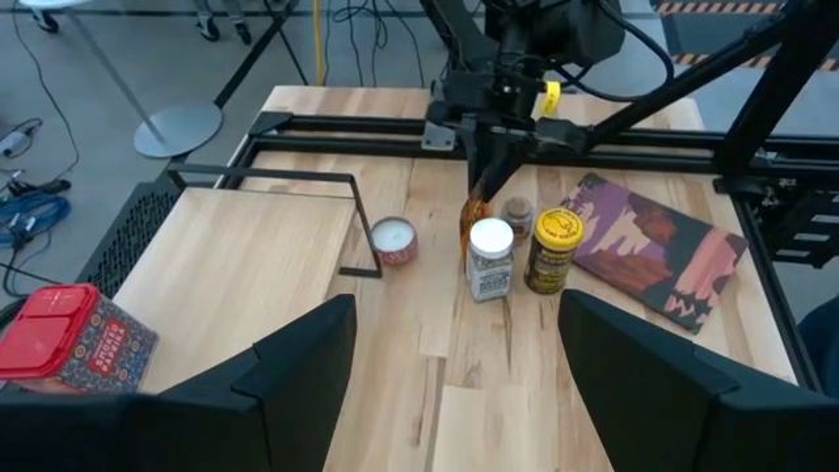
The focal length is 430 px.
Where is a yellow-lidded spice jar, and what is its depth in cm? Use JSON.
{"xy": [557, 231], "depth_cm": 43.7}
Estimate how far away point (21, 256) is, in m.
1.555
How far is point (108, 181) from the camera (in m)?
1.773
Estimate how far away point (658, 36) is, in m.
2.120
